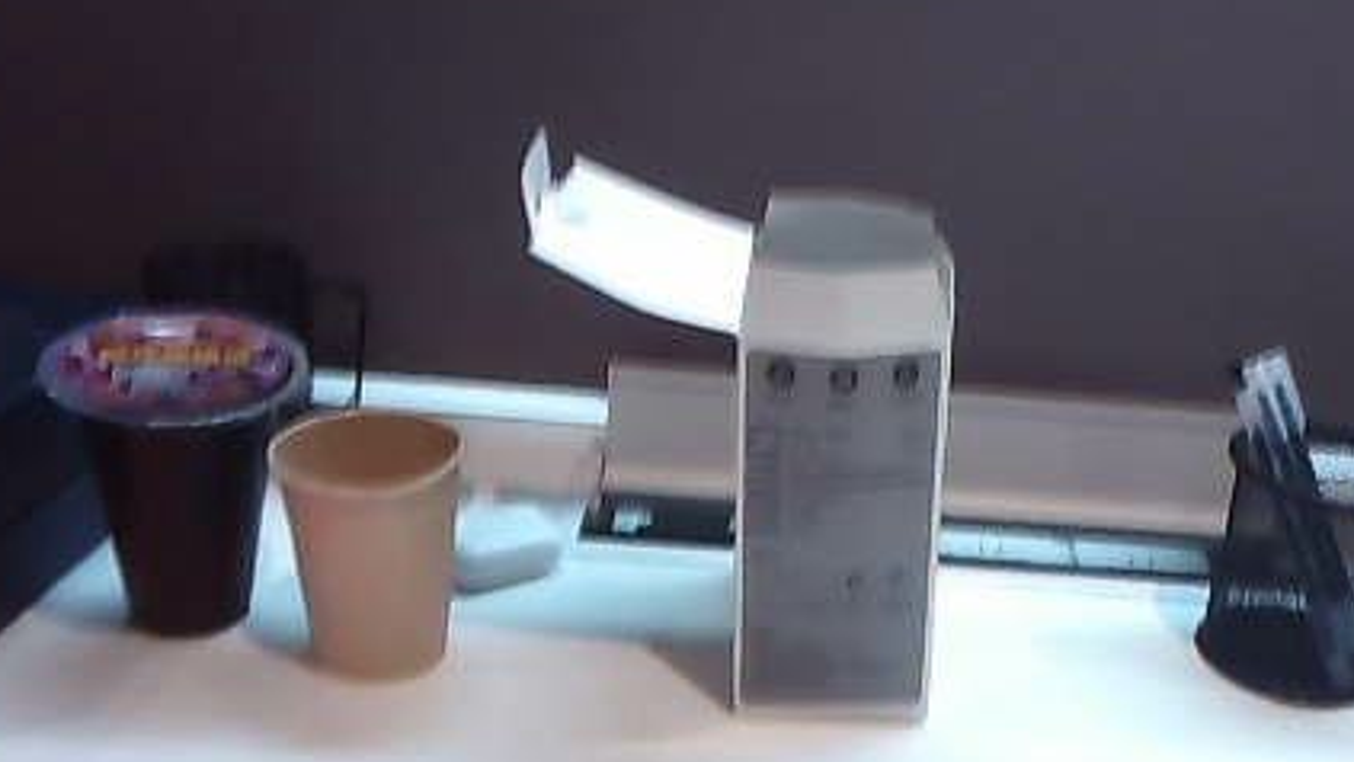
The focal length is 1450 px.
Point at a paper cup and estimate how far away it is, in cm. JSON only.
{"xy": [382, 545], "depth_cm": 56.3}
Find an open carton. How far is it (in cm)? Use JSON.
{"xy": [843, 453], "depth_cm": 53.9}
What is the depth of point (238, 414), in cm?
56.1
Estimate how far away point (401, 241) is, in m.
0.781
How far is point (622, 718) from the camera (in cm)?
58.4
